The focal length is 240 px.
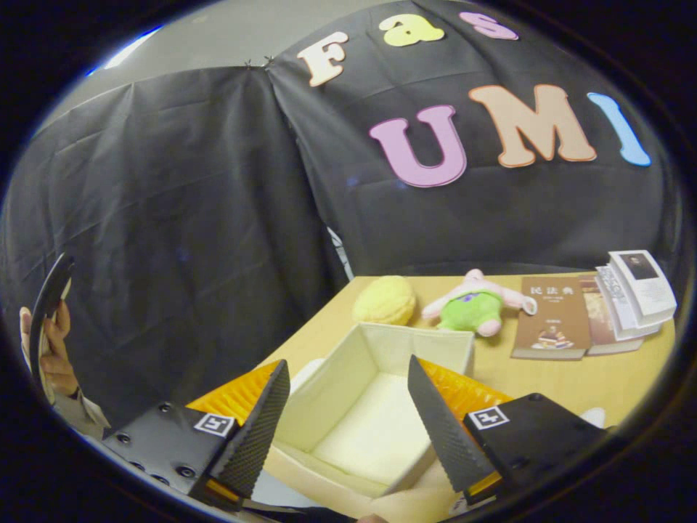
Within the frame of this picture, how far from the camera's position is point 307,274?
3.017 feet

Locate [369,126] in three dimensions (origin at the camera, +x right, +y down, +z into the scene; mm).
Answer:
(76, -580, 752)

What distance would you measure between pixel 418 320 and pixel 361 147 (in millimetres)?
722

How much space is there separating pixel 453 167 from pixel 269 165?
25.85 inches

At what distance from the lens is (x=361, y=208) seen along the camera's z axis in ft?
3.006

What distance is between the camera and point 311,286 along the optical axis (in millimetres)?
933

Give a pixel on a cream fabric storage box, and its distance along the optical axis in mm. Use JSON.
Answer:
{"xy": [435, 341], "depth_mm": 292}

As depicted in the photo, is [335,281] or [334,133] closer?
[334,133]

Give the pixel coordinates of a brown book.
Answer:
[551,319]

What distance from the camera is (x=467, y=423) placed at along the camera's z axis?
0.197ft

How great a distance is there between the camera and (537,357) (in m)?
0.296

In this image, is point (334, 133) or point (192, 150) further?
point (334, 133)

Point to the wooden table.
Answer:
[576, 381]

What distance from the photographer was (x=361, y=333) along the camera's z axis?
0.373 metres

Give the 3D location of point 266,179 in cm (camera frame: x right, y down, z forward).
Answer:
(-30.4, -35.5, 80.6)

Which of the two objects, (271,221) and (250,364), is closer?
(250,364)

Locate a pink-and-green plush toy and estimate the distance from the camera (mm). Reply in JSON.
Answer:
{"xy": [476, 305], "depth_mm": 402}

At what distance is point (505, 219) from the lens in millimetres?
631

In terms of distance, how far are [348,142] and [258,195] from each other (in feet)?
1.367

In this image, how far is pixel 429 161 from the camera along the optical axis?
2.300 feet

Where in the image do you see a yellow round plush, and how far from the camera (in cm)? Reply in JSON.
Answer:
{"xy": [385, 299], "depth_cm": 55.2}

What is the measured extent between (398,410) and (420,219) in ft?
2.264
